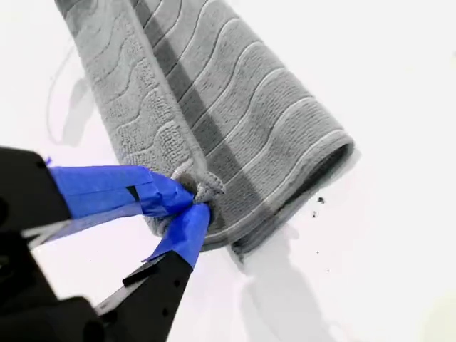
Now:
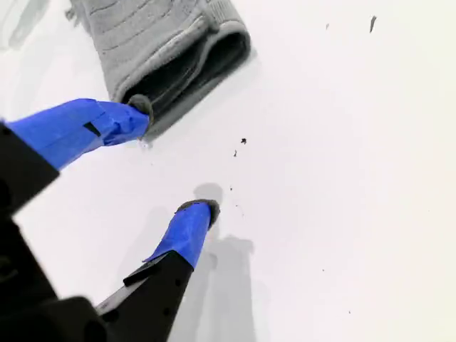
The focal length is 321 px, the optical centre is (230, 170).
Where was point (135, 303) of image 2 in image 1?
on the gripper
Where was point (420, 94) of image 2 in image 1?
out of view
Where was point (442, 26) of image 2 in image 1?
out of view
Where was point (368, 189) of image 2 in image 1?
out of view
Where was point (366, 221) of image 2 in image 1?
out of view
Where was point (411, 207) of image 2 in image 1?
out of view
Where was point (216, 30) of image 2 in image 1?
moved
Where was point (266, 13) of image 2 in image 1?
[300, 35]
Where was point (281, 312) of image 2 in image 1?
out of view
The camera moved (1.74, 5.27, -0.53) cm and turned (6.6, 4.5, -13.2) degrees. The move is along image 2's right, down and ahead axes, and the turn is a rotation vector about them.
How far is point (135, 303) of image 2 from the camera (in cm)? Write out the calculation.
In image 1: it moves with the camera, so can't triangulate
Depth ≈ 7.8 cm
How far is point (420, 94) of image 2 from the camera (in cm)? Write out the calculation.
In image 1: out of view, so can't triangulate
Depth ≈ 15.1 cm
